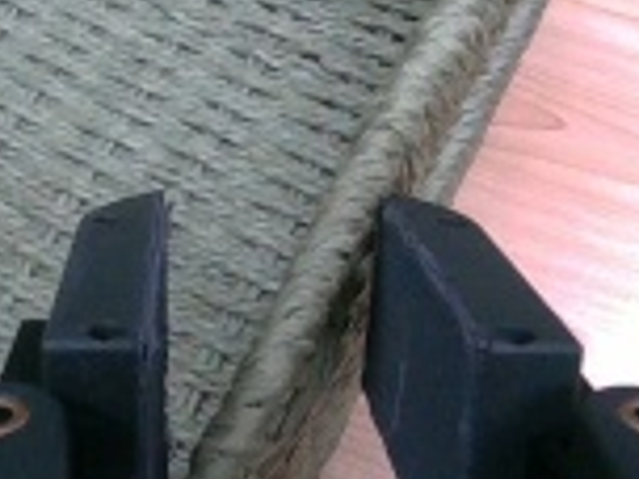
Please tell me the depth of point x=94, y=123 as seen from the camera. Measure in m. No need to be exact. 0.24
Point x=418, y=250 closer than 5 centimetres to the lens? No
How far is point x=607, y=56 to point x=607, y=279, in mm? 76
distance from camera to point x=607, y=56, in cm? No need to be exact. 28
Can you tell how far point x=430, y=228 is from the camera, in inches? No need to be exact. 4
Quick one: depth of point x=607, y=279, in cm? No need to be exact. 24
